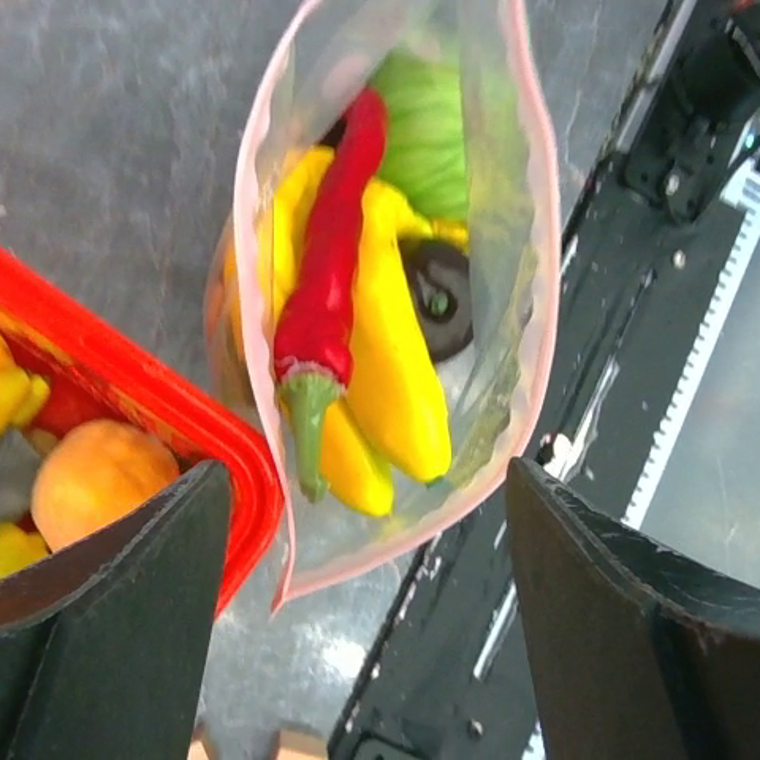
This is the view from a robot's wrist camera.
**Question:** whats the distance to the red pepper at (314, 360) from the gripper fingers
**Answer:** I'd put it at 0.064 m.

